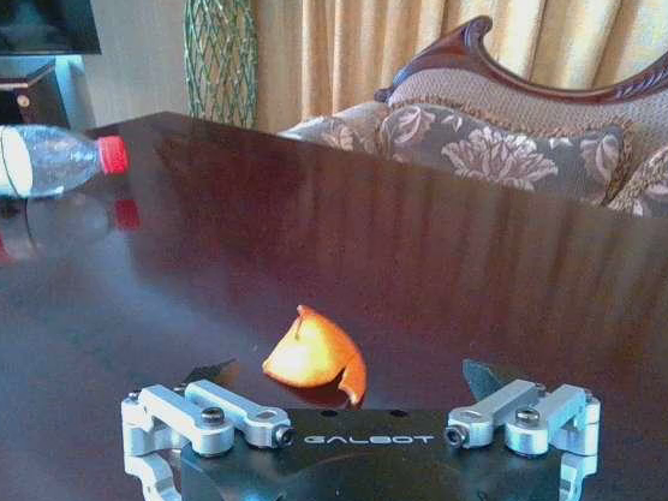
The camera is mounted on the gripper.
Checking the orange scrap at pixel (314, 356) against the spot at (182, 298), the one with less depth is the orange scrap at pixel (314, 356).
When the spot at (111, 67) and the spot at (51, 395) are compared by distance to the camera, the closer is the spot at (51, 395).
The camera sees the spot at (550, 51) at a depth of 189 centimeters.
The z-distance from the camera to the spot at (97, 418) is 22 centimeters.
The z-distance from the camera to the spot at (397, 380) is 24 centimeters.
The vector from the orange scrap at pixel (314, 356) to the spot at (182, 298) has a length of 11 centimeters.
In this image, the depth of the spot at (429, 332) is roughly 27 centimeters.
